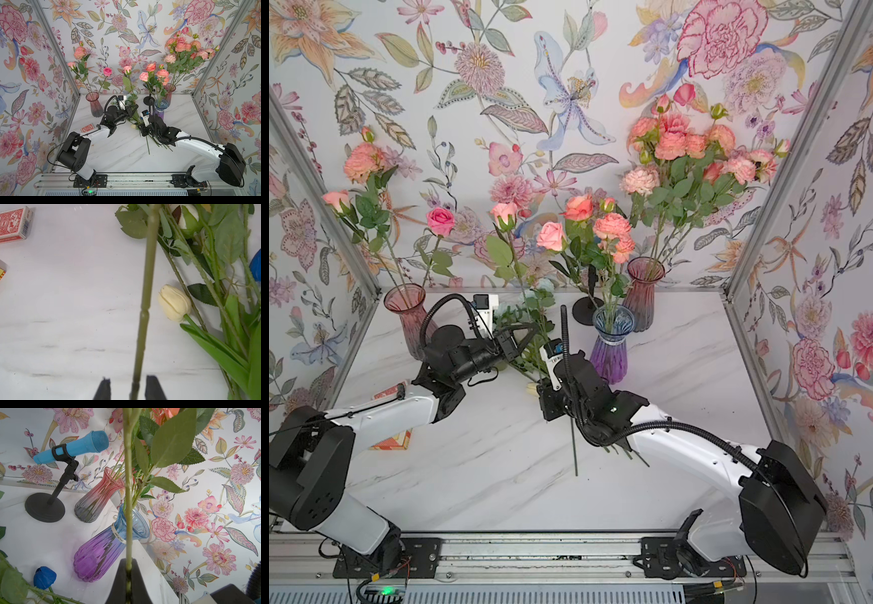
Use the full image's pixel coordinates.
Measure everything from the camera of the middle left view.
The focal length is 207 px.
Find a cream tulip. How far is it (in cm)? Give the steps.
Pixel: (173, 303)
Opposite edges: (160, 289), (185, 314)
Size in pixels = √((185 − 160)² + (314 − 289)²) = 35 px
True size ≈ 4.1 cm
Distance from the camera = focal length × true size / size in pixels = 207 × 4.1 / 35 = 24.2 cm
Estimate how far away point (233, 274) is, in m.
0.243
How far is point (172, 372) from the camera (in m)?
0.244
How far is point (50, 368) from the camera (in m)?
0.288
